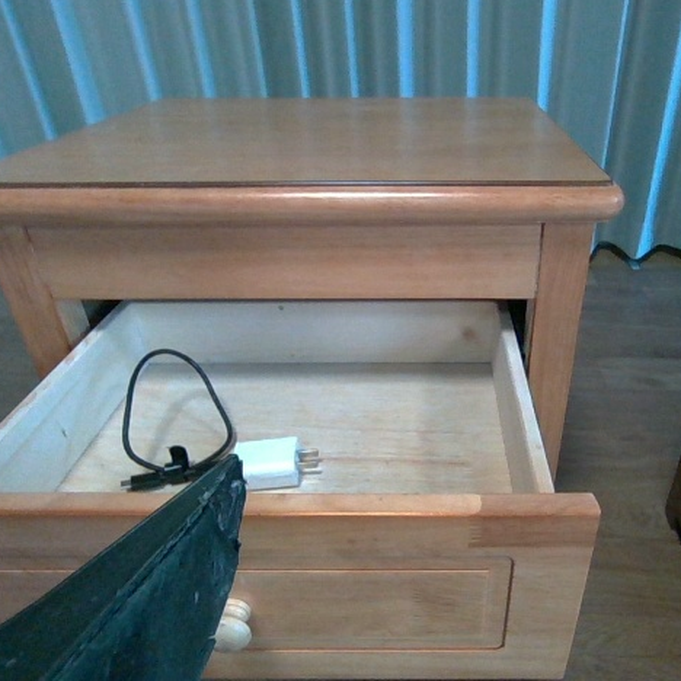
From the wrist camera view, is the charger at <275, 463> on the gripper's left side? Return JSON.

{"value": true}

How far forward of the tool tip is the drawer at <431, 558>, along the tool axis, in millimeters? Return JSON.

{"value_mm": 117}

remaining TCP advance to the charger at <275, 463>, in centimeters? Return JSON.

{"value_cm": 24.1}

